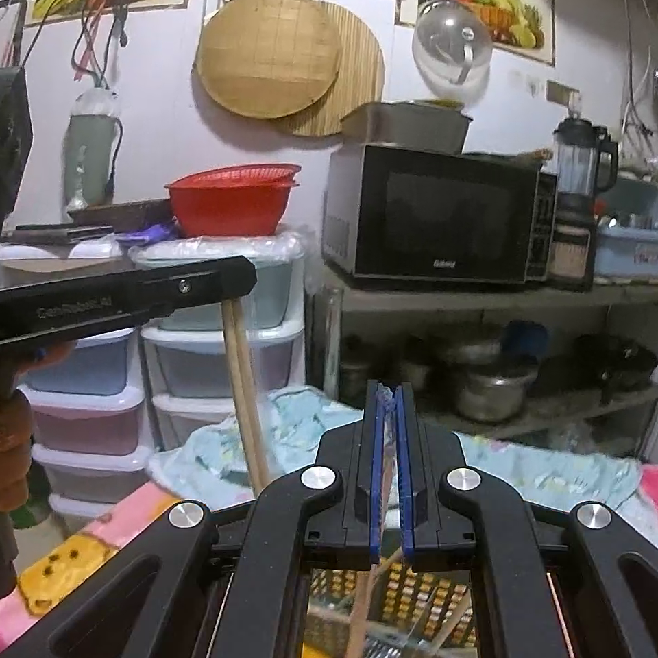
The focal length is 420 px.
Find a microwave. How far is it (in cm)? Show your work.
Location: (405, 213)
Edges: (432, 282), (445, 153)
Apparent size = √((445 − 432)² + (282 − 153)²) = 130 px
Real size ≈ 26.1 cm
Depth = focal length × real size ÷ apparent size = 420 × 26.1 ÷ 130 = 84.3 cm
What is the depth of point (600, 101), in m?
1.308
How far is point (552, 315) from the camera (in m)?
1.442
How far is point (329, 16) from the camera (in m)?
0.958
